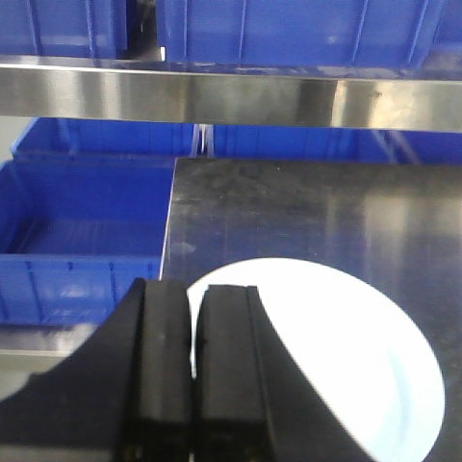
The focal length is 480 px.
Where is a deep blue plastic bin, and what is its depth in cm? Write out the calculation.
Location: (268, 33)
Edges: (159, 34), (434, 34)
Size in the image = 434 − 159 = 275 px
Actual size ≈ 30.1 cm
Distance = focal length × actual size ÷ size in the image = 480 × 30.1 ÷ 275 = 52.5 cm
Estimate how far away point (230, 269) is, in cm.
38.9
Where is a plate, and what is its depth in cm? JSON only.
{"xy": [366, 358], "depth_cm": 34.4}
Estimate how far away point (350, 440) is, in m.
0.067
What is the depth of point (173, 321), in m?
0.100
